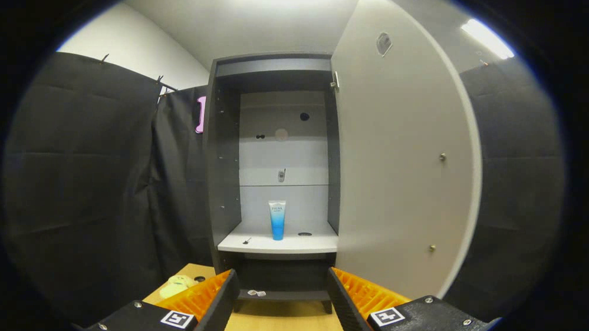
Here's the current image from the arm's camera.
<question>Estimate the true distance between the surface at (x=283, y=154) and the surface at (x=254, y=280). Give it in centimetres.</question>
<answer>about 53.9 centimetres</answer>
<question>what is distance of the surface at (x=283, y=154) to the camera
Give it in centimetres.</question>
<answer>about 74.3 centimetres</answer>
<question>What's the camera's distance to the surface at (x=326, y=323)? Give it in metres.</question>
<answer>about 0.406 metres</answer>
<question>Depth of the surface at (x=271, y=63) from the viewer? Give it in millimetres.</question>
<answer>about 525 millimetres</answer>
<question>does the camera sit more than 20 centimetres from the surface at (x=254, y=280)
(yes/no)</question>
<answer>yes</answer>
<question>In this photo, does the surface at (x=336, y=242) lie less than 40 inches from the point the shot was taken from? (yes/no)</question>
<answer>yes</answer>
